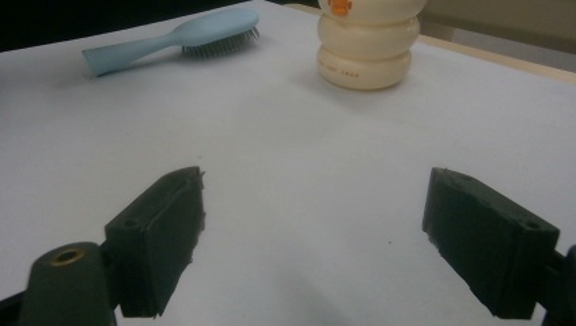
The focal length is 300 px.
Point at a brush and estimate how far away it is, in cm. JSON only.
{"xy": [216, 33], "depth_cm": 37.1}
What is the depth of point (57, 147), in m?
0.253
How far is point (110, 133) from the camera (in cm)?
26.6
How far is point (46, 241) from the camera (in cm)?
18.0
